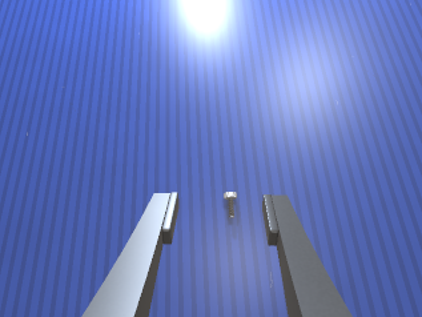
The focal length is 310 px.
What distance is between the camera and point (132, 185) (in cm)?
31.1

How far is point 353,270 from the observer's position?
0.26m

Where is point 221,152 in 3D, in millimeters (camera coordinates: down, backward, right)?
(-7, -314, 11)

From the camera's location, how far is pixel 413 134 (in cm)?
29.9

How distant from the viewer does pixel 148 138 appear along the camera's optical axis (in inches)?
12.92

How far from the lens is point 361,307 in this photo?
0.25 metres

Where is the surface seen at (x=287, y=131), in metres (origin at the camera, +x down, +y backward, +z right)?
(-0.029, -0.314, 0.078)

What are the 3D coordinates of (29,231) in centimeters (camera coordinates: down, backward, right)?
(6.7, -30.6, -17.1)

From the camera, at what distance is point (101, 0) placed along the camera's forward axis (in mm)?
409

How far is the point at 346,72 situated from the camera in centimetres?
33.1

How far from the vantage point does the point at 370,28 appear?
34.9 centimetres

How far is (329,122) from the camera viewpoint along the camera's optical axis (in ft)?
1.03
